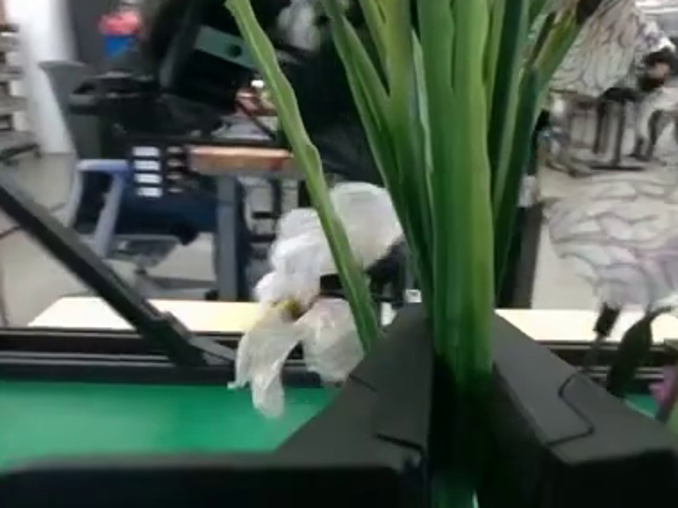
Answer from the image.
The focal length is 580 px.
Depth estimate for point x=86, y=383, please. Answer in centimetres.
roughly 54.4 centimetres
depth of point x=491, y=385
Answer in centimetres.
roughly 7.8 centimetres
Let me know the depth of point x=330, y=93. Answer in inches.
roughly 9.9 inches
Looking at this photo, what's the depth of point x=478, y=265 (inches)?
roughly 3.3 inches
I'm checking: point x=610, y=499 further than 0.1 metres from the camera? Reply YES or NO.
NO
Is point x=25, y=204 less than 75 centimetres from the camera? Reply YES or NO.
YES
